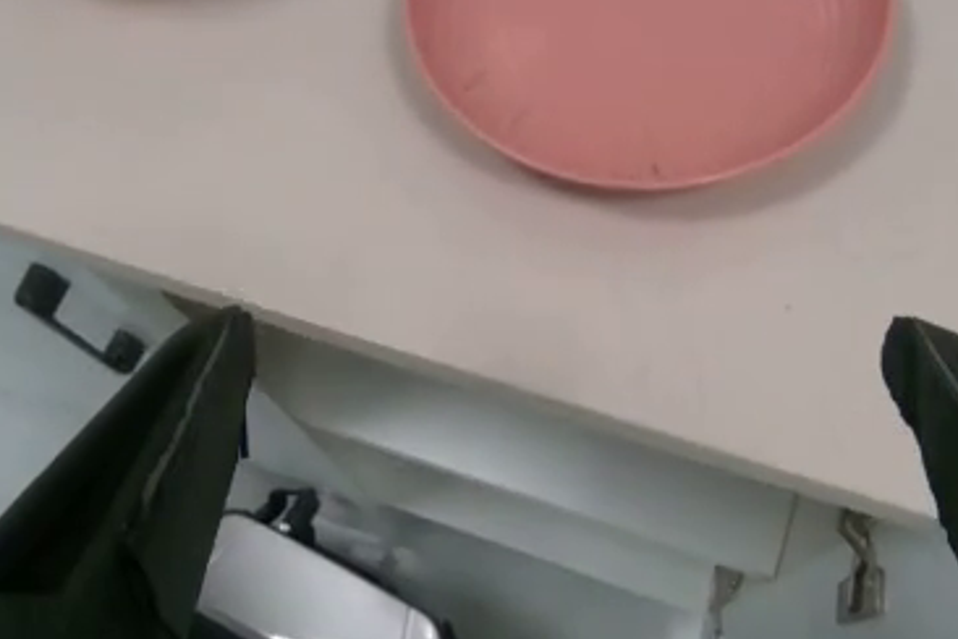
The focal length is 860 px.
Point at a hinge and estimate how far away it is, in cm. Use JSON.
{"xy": [859, 577], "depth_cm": 39.7}
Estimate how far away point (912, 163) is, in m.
0.31
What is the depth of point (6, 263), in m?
0.44
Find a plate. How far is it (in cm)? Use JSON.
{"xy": [653, 27], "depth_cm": 33.9}
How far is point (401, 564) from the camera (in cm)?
103.9
